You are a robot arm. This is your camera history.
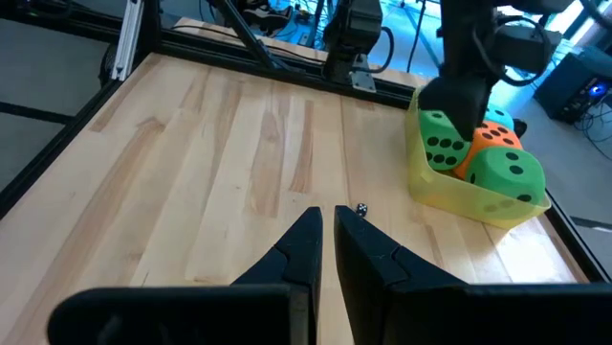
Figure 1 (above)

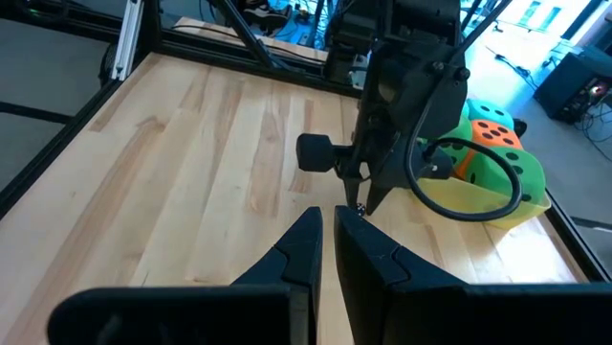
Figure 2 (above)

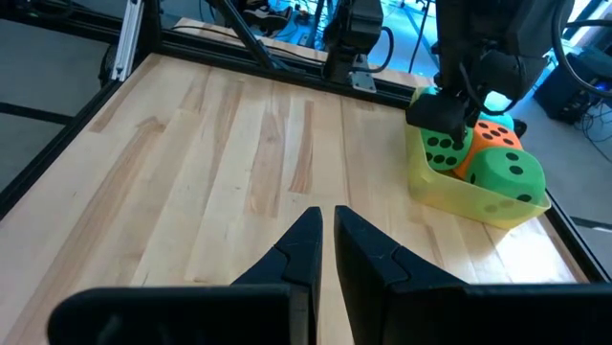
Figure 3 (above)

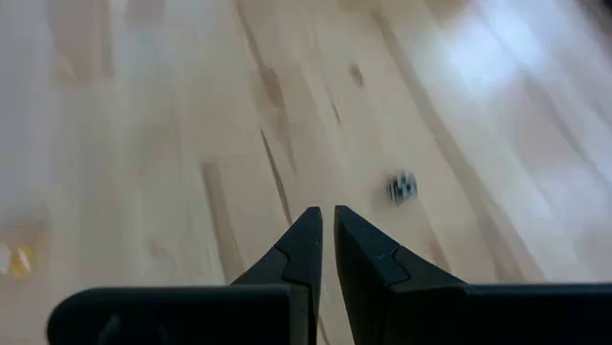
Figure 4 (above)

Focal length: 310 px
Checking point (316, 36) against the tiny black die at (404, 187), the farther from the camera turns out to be point (316, 36).
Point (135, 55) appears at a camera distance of 0.23 m.
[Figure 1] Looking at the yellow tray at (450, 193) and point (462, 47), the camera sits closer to point (462, 47).
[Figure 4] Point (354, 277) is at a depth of 0.08 m.
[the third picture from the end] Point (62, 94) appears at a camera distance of 1.65 m.
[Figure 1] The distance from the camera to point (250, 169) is 0.43 m.
